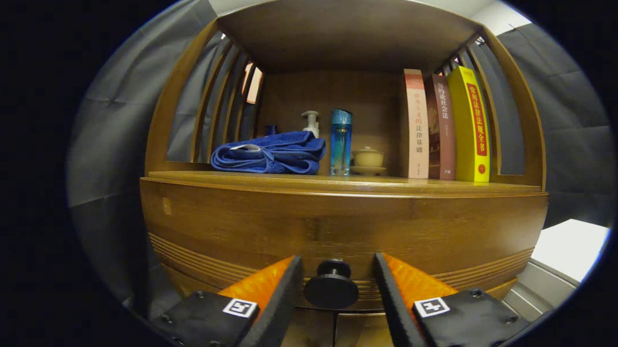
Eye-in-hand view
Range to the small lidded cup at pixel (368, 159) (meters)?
0.451 meters
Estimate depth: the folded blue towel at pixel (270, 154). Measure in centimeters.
30.0 centimeters
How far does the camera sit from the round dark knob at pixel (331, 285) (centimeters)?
11.7 centimeters
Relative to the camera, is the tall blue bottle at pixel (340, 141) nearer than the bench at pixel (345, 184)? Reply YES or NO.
NO
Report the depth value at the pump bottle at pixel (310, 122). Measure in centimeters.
51.4 centimeters
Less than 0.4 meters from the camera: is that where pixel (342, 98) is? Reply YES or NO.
NO
